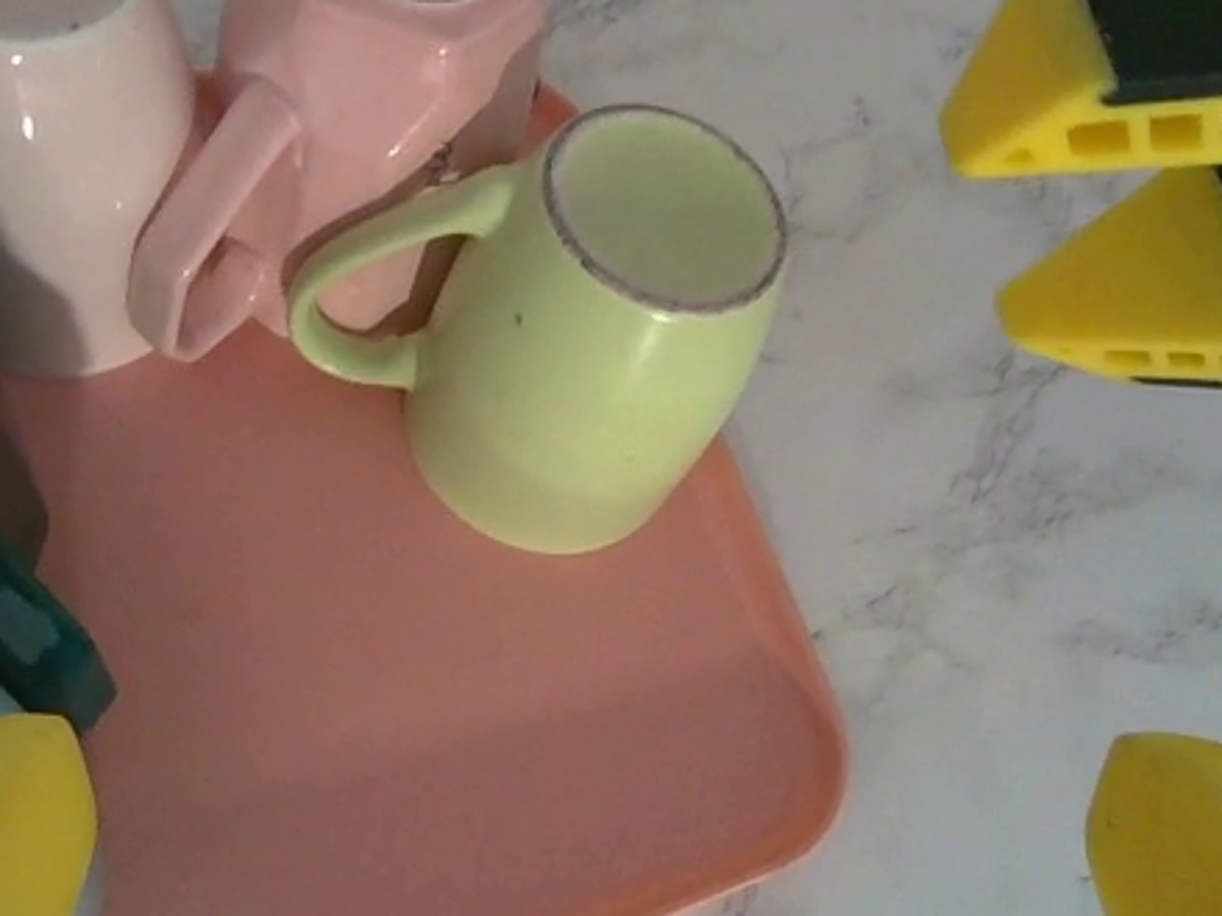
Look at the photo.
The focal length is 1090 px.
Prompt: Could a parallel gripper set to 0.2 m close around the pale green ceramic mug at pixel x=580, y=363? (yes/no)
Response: Yes.

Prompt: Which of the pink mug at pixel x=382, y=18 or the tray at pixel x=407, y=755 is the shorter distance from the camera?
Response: The pink mug.

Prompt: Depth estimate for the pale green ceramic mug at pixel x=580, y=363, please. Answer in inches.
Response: 9.0 in.

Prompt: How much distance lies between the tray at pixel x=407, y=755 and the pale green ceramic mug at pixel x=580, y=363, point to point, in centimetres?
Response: 11.0 cm.

